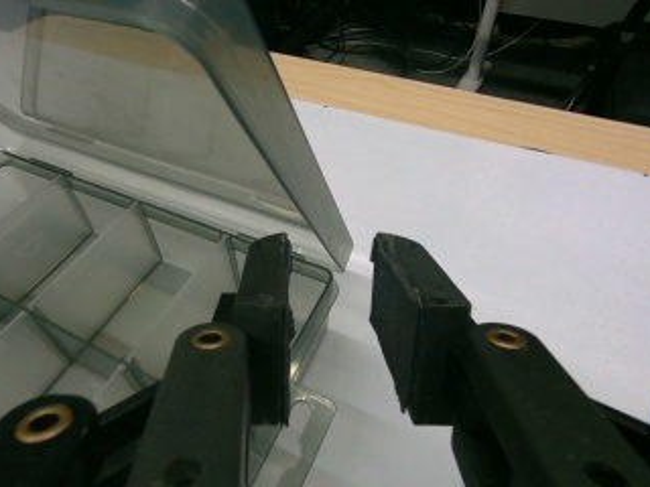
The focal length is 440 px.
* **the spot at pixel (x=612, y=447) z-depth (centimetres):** 5.2
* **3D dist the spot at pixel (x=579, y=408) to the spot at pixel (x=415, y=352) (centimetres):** 2.5
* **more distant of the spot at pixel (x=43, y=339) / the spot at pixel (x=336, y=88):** spot at pixel (x=336, y=88)
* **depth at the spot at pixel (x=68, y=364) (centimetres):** 18.2
